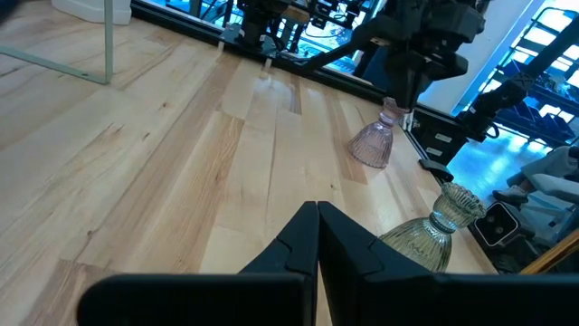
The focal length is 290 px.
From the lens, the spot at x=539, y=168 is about 239.3 centimetres away.
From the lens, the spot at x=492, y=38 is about 340.7 centimetres away.
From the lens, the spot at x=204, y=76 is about 50.1 centimetres away.
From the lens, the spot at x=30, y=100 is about 30.0 centimetres away.
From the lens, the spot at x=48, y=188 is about 22.6 centimetres away.
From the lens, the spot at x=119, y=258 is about 20.3 centimetres away.
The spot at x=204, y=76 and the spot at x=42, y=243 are 37.1 centimetres apart.
